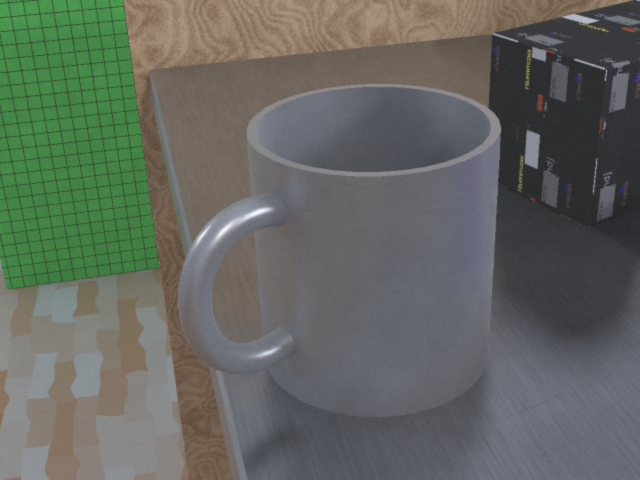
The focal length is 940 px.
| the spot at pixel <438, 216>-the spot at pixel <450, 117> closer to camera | the spot at pixel <438, 216> |
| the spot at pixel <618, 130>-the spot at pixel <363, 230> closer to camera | the spot at pixel <363, 230> |
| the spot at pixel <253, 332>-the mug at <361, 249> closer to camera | the mug at <361, 249> |
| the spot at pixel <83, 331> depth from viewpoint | 165.2 cm |
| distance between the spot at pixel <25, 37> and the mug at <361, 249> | 144.7 cm |
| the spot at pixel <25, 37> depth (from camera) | 158.6 cm |
